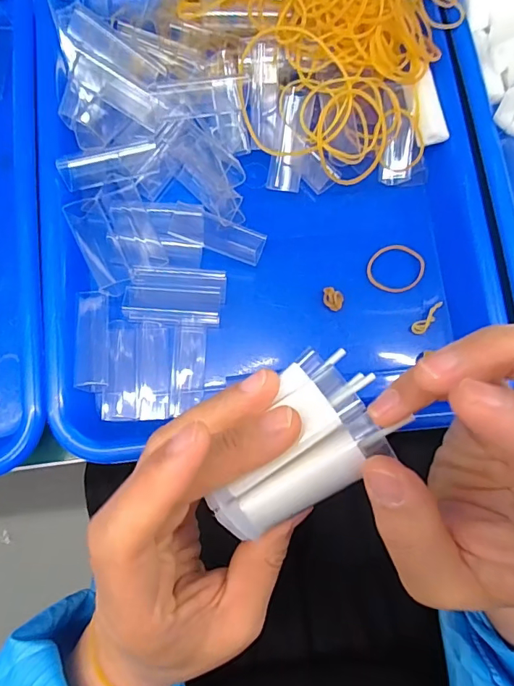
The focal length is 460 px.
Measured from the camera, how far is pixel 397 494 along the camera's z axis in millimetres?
140

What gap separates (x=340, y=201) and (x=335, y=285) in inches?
2.22

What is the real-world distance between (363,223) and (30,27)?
235mm

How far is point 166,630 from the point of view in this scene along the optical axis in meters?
0.143

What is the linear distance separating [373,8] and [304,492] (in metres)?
0.259

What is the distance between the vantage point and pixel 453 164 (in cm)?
28.2

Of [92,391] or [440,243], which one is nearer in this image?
[92,391]

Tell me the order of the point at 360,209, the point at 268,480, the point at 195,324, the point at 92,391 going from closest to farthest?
the point at 268,480, the point at 92,391, the point at 195,324, the point at 360,209

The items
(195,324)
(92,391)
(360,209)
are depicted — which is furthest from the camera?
(360,209)

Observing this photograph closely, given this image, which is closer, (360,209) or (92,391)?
(92,391)

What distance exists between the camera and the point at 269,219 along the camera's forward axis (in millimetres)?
287

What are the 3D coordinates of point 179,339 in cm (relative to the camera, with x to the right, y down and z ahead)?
(-4.5, -0.2, 26.3)

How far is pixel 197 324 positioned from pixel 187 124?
119mm

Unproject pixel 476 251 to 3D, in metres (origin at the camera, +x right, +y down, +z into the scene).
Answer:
(0.126, -0.052, 0.270)

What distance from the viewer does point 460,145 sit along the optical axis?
280mm

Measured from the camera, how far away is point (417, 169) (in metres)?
0.283

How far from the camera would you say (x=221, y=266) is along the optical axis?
0.277 m

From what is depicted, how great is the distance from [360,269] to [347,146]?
0.074 meters

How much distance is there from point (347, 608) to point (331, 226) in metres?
0.246

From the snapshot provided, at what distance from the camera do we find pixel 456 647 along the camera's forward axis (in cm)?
22.3

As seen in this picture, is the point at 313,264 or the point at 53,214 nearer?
the point at 53,214

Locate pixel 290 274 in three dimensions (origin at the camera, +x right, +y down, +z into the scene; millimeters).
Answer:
(20, -41, 277)

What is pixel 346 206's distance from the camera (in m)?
0.294
